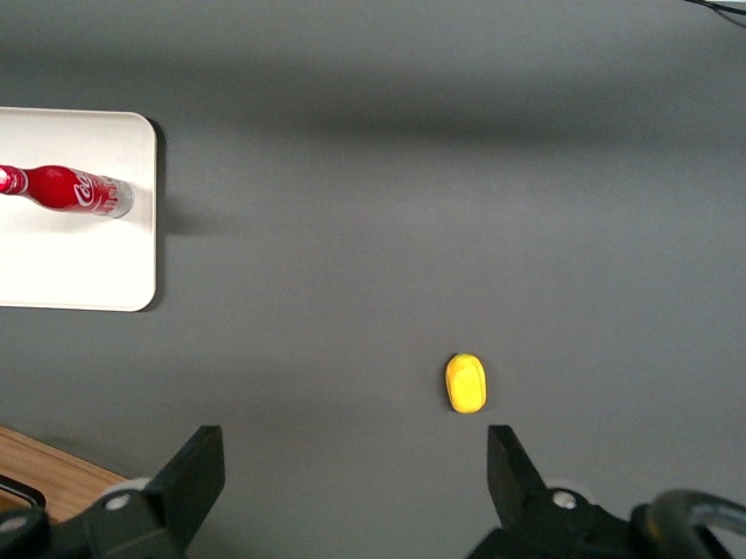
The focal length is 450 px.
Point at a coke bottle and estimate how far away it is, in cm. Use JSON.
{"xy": [70, 192], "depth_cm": 48.1}
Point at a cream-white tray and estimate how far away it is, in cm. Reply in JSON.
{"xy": [82, 274], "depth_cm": 60.4}
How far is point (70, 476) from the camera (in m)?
0.58
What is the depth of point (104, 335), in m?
0.61
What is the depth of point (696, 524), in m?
0.09
